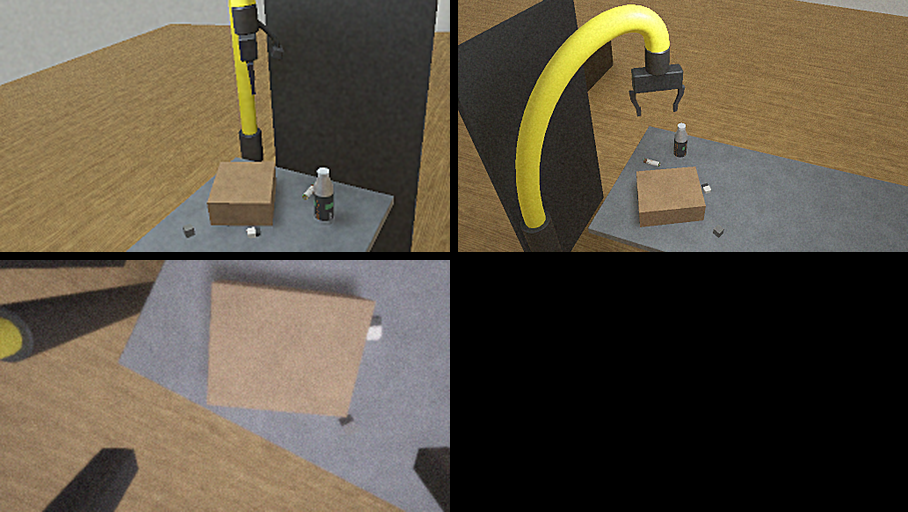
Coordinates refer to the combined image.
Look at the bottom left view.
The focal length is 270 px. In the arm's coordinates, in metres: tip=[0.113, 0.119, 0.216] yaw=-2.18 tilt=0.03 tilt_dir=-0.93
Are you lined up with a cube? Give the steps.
Cube: pixel (348, 425)
Spot straight below the gripper: (263, 316)
Offset right in the picture: about 0.154 m
Offset up in the picture: about -0.203 m
Picture right, in the arm's axes = (cos(yaw), sin(yaw)) = (cos(-2.18), sin(-2.18)) = (-0.572, -0.820)
Picture up, in the arm's axes = (-sin(yaw), cos(yaw)) = (0.820, -0.572)
Move = offset right * picture right + offset up * picture up = 0.154 * (-0.572, -0.820) + (-0.203) * (0.820, -0.572) = (-0.255, -0.010) m
Target = tip + move = (0.113, 0.119) + (-0.255, -0.010) = (-0.142, 0.109) m
Length of the move = sqrt((-0.255)^2 + (-0.010)^2) = 0.255 m
Lined up (within 0.02 m)? 0.255 >= 0.02, so no
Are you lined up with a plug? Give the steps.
Plug: pixel (374, 327)
Spot straight below the gripper: (263, 316)
Offset right in the picture: about 0.177 m
Offset up in the picture: about -0.028 m
Picture right, in the arm's axes = (cos(yaw), sin(yaw)) = (cos(-2.18), sin(-2.18)) = (-0.572, -0.820)
Picture up, in the arm's axes = (-sin(yaw), cos(yaw)) = (0.820, -0.572)
Move = offset right * picture right + offset up * picture up = 0.177 * (-0.572, -0.820) + (-0.028) * (0.820, -0.572) = (-0.124, -0.129) m
Target = tip + move = (0.113, 0.119) + (-0.124, -0.129) = (-0.011, -0.010) m
Length of the move = sqrt((-0.124)^2 + (-0.129)^2) = 0.179 m
Lined up (within 0.02 m)? 0.179 >= 0.02, so no
